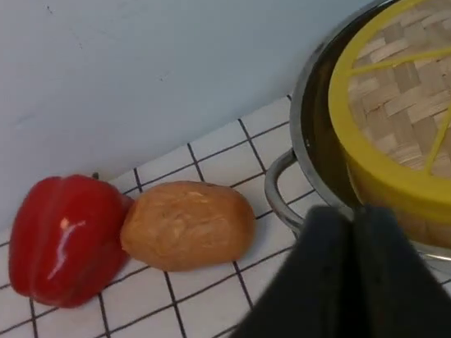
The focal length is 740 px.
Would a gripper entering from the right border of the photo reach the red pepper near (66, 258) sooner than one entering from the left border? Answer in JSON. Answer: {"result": "no"}
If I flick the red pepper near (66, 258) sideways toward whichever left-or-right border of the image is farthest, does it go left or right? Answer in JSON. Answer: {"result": "right"}
